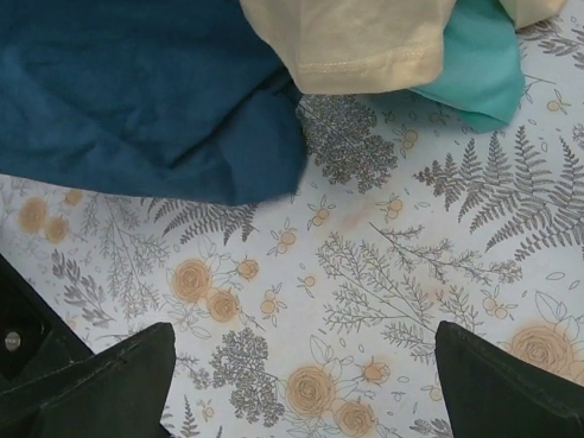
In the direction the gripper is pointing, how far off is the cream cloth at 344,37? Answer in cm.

13.4 cm

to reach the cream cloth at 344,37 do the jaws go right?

Yes

